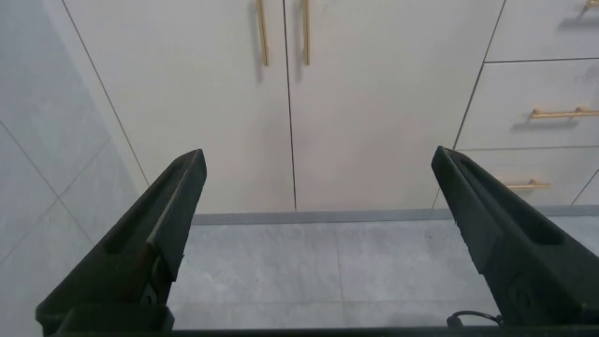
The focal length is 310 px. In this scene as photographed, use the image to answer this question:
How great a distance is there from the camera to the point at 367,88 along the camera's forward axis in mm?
664

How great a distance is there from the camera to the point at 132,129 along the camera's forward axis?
75.8cm

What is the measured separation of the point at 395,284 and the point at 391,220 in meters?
0.240

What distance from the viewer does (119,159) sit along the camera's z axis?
31.79 inches

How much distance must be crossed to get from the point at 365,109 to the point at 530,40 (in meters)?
0.342

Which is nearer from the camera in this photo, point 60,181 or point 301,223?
point 60,181

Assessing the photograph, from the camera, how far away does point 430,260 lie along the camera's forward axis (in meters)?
0.941

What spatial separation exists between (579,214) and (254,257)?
1.111 metres

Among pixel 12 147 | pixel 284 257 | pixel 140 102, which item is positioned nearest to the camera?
pixel 12 147

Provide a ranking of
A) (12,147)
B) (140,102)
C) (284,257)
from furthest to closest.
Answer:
(284,257) > (140,102) > (12,147)

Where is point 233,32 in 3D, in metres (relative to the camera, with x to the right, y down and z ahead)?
(-0.125, -0.269, 0.587)

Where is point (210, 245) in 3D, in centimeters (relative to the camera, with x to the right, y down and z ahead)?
(-30.5, 25.9, 105.0)

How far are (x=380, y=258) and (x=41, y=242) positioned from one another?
85.6cm

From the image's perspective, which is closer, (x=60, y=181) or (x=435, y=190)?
(x=60, y=181)

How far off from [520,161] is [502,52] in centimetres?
34.2

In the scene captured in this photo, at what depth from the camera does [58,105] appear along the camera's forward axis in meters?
0.600

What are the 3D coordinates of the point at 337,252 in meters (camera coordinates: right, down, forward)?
(0.129, 0.266, 0.994)

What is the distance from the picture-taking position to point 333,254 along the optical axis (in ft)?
3.244

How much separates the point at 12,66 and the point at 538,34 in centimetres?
95.9

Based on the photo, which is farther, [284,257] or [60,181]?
[284,257]

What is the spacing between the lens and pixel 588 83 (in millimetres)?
652

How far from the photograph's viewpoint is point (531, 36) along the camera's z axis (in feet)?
1.920

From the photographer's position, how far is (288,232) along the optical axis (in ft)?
3.501
